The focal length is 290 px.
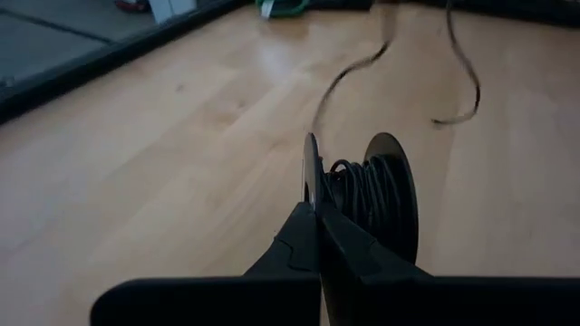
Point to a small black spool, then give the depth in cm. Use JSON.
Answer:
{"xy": [368, 204], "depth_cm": 12.8}

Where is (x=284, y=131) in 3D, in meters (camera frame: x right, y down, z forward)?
(-0.006, -0.028, 0.246)

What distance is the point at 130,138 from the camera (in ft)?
0.778

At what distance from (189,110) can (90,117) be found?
0.086 meters

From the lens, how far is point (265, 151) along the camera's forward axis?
9.01 inches

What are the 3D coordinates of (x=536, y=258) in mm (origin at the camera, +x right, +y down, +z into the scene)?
(142, 54, 168)

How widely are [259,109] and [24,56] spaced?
8.777 ft

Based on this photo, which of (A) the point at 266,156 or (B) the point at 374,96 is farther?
(B) the point at 374,96

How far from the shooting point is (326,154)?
22.9 cm

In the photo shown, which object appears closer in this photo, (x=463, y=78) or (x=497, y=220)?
(x=497, y=220)

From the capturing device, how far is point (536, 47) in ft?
1.261

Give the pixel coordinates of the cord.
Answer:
(466, 62)

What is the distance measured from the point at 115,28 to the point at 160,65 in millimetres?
2733

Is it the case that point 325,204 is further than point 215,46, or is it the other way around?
point 215,46

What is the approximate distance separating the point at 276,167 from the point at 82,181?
0.445 ft

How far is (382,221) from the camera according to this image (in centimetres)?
12.3

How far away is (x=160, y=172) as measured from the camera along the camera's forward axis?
0.210 metres

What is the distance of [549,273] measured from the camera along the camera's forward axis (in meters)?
0.162

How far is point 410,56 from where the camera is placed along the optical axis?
1.171 ft
